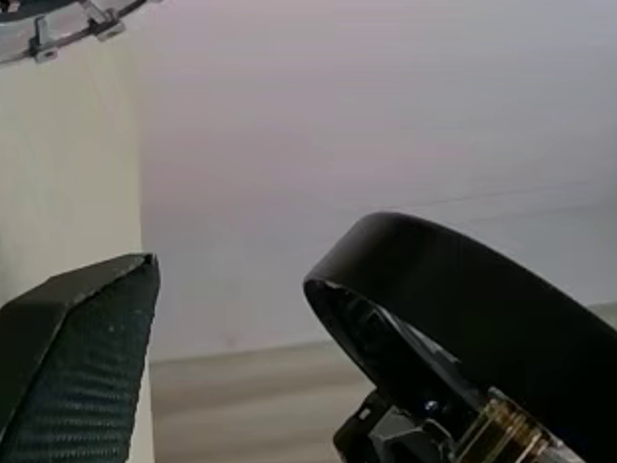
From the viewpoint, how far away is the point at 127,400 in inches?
3.72

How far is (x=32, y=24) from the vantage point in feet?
0.556

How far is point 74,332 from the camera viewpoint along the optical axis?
7.5 cm

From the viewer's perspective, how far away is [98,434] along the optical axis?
83 millimetres

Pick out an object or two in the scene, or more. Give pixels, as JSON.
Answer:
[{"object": "rotor", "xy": [554, 424]}]

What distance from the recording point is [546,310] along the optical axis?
4.89 inches

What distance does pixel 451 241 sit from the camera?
0.451 feet

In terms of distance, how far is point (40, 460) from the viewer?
0.219 feet

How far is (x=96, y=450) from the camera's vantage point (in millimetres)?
82
